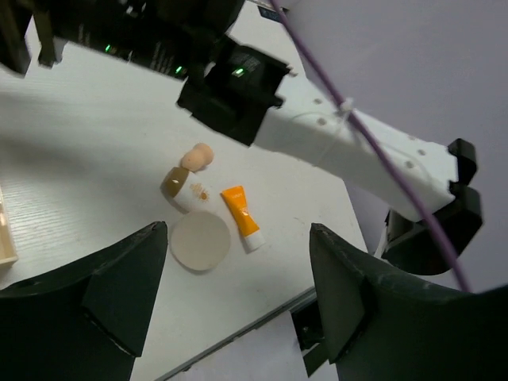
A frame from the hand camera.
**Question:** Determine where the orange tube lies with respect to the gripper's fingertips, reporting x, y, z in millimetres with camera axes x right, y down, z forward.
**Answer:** (-20, -12, 401)

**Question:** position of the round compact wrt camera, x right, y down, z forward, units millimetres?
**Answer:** (-69, 62, 457)

